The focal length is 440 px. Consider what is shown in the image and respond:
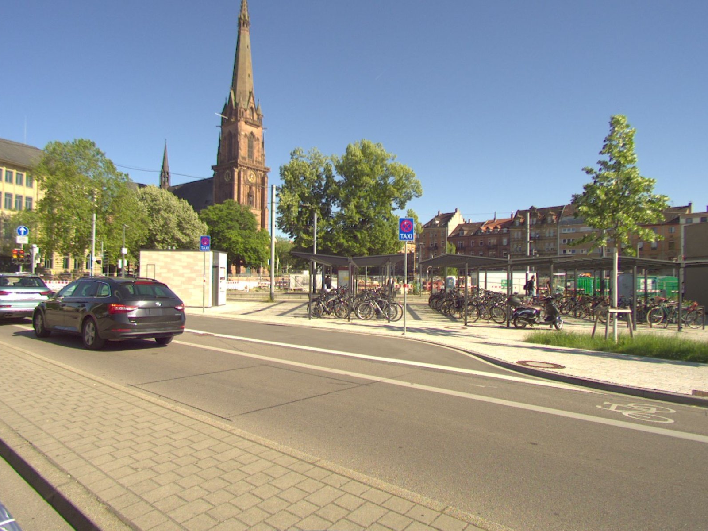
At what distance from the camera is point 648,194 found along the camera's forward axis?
11.3 m

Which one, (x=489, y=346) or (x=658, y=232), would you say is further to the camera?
(x=658, y=232)

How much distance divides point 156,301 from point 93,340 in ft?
4.85

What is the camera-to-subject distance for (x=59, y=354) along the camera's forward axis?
26.0ft

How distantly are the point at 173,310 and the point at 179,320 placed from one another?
0.23 meters

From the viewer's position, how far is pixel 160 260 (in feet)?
71.1

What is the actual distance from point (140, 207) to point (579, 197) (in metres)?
68.5

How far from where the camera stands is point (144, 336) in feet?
27.9

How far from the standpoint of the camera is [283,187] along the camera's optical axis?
216 ft

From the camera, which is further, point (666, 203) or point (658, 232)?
point (666, 203)

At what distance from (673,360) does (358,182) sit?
53440mm

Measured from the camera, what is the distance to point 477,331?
588 inches

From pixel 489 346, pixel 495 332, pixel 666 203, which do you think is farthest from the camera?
pixel 495 332

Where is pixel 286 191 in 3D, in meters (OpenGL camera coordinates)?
(-9.63, 10.17, -61.75)

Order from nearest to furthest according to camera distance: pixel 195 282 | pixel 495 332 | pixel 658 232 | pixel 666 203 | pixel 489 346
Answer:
pixel 489 346
pixel 658 232
pixel 666 203
pixel 495 332
pixel 195 282

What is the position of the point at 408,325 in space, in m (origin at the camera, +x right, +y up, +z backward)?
(1.95, -2.13, -16.38)

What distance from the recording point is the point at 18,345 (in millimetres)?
8871

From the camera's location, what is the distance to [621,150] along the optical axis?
1202 cm

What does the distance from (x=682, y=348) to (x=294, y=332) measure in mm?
9218

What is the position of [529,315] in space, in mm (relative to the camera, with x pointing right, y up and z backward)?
(5967, -1674, -15649)

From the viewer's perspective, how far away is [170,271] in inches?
852

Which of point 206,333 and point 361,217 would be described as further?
point 361,217

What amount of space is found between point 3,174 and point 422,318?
3094 inches
